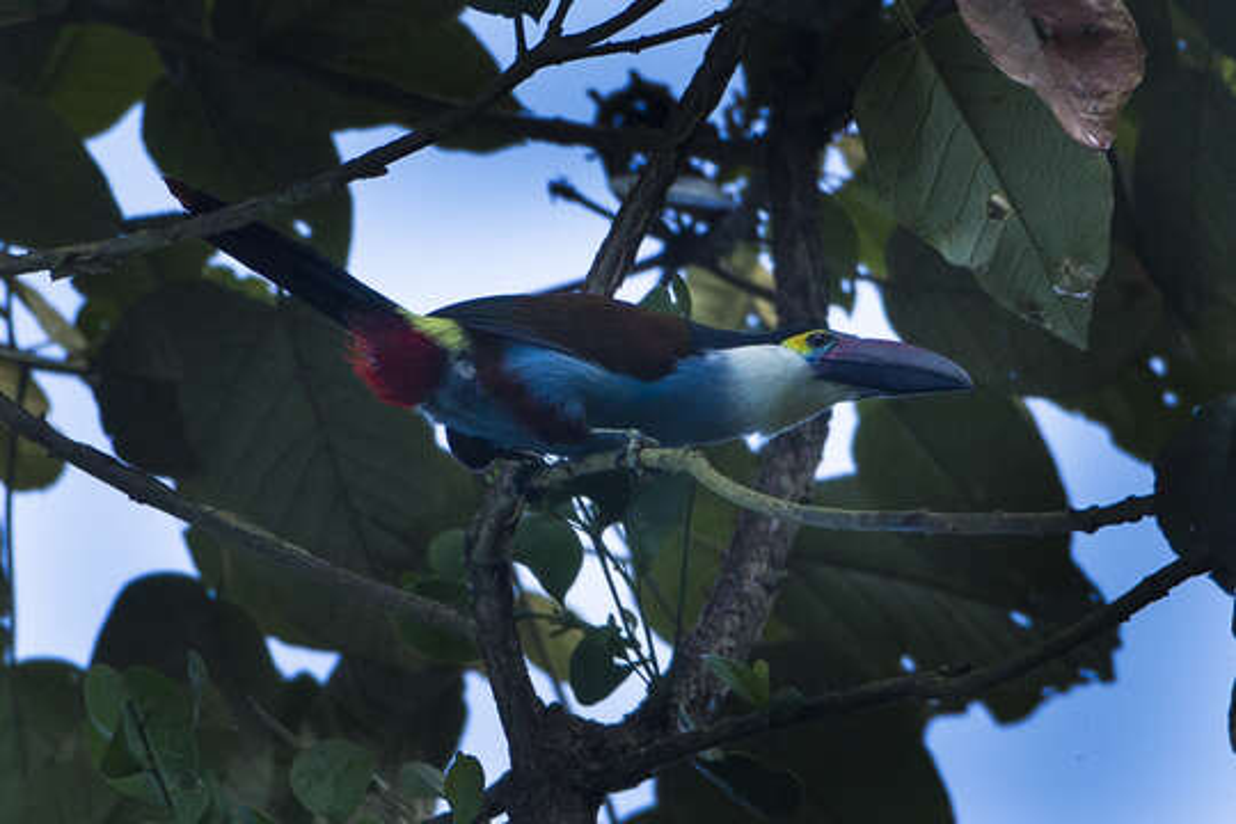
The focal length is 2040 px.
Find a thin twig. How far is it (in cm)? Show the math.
Location: (864, 518)
Endpoints: (548, 472), (1152, 513)
Span in the image = sqrt((1152 - 548)**2 + (513 - 472)**2) = 605 px
Actual span ~ 28.2 cm
Depth = focal length * actual span / span in the image = 2040 * 28.2 / 605 = 95.1 cm
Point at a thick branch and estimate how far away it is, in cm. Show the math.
Location: (898, 687)
Endpoints: (596, 779), (1205, 568)
Span in the image = sqrt((1205 - 596)**2 + (779 - 568)**2) = 645 px
Actual span ~ 32.9 cm
Depth = focal length * actual span / span in the image = 2040 * 32.9 / 645 = 104.1 cm
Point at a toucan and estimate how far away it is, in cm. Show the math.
Location: (580, 365)
Endpoints: (168, 186), (964, 385)
Span in the image = sqrt((964 - 168)**2 + (385 - 186)**2) = 820 px
Actual span ~ 44.1 cm
Depth = focal length * actual span / span in the image = 2040 * 44.1 / 820 = 109.7 cm
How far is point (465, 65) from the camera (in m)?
1.47
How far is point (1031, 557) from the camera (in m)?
1.41
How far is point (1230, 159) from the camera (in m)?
1.37
